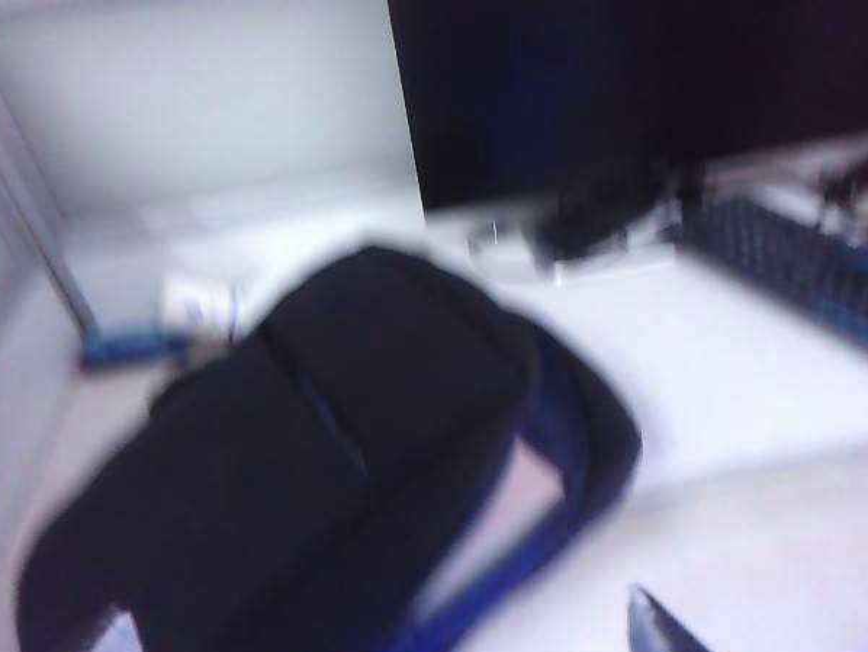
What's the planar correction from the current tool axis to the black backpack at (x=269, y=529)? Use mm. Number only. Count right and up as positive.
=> [-98, -213]
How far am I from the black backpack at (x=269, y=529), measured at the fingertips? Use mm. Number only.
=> 332
